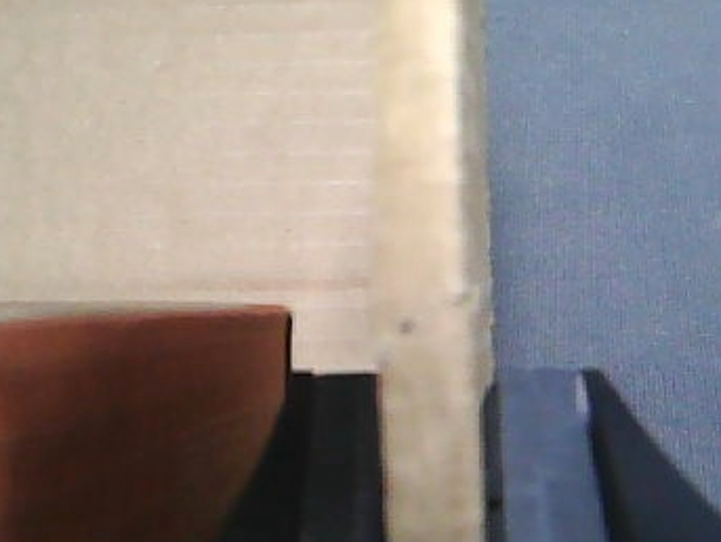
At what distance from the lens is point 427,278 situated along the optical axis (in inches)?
3.34

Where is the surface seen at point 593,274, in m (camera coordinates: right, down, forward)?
(0.120, 0.002, 0.532)

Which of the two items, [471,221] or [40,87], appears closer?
[471,221]

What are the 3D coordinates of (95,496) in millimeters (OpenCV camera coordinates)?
(-28, 24, 119)

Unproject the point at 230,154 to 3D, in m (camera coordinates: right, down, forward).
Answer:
(-0.036, -0.032, 0.286)

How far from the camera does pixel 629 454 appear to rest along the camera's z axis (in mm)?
92

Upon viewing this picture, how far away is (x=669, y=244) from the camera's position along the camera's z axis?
0.543m

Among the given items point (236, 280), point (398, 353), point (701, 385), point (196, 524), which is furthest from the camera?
point (701, 385)

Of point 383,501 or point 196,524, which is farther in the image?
point 196,524

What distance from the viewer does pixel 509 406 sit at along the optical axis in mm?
97

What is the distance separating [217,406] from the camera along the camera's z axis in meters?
0.157

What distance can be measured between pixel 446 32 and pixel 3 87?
23.5 cm

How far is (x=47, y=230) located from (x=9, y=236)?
0.010 m

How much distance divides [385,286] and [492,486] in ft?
0.066

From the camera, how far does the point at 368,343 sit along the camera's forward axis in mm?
287

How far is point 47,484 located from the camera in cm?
10.8

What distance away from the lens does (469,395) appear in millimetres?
86

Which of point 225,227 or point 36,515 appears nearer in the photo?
point 36,515

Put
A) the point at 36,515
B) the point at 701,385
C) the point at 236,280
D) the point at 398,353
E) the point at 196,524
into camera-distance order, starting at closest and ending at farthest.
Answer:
the point at 398,353, the point at 36,515, the point at 196,524, the point at 236,280, the point at 701,385

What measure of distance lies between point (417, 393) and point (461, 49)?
2.9 cm

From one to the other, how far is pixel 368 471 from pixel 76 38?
0.230m

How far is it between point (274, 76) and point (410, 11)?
0.205 m

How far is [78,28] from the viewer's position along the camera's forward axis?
0.959 ft
